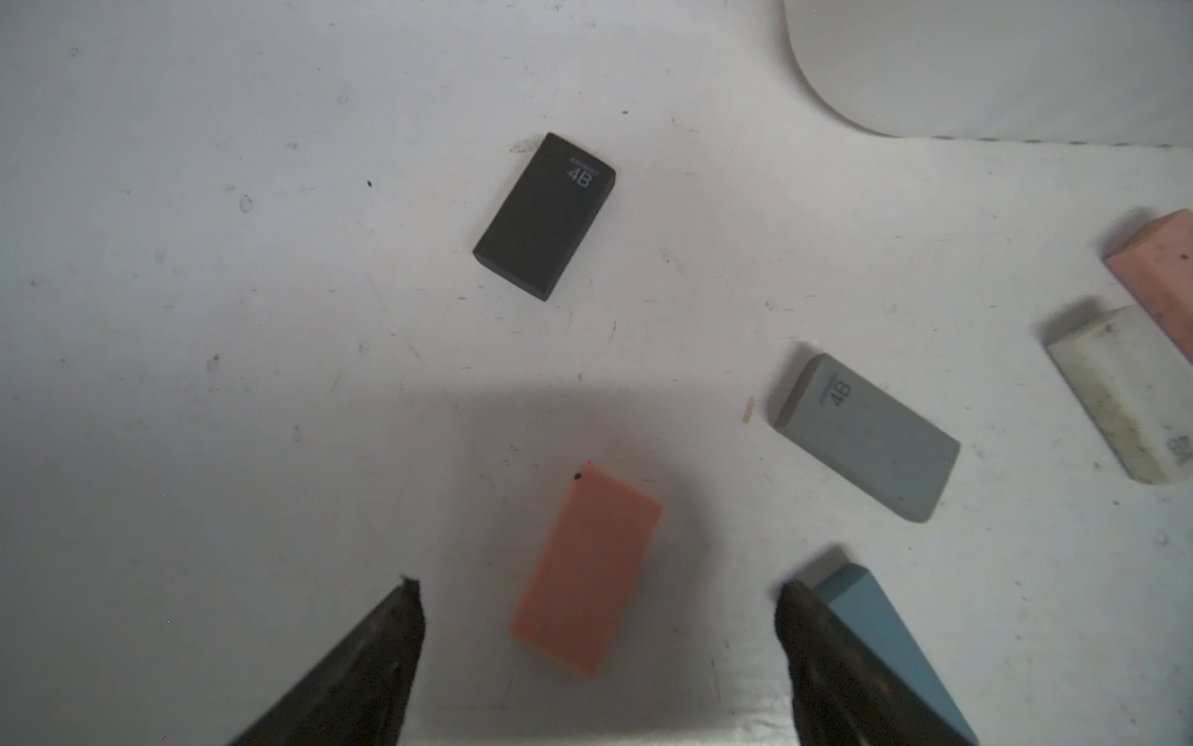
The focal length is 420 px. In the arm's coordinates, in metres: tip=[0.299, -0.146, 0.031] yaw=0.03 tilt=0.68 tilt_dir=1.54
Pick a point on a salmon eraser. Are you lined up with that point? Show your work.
Salmon eraser: pixel (587, 569)
Spot straight below the gripper: (591, 584)
Error right in the image ~ -0.001 m
Error up in the image ~ 0.004 m
Image right, in the arm's axes = (cos(yaw), sin(yaw)) = (cos(0.03), sin(0.03)) = (1.000, 0.030)
Image up, in the arm's axes = (-sin(yaw), cos(yaw)) = (-0.030, 1.000)
Move = error right * image right + error up * image up = -0.001 * (1.000, 0.030) + 0.004 * (-0.030, 1.000) = (-0.001, 0.004) m
Goal = tip + move = (0.299, -0.146) + (-0.001, 0.004) = (0.298, -0.142) m
Length of the move = sqrt((-0.001)**2 + 0.004**2) = 0.004 m
Lined up (within 0.02 m)? 0.004 < 0.02, so yes
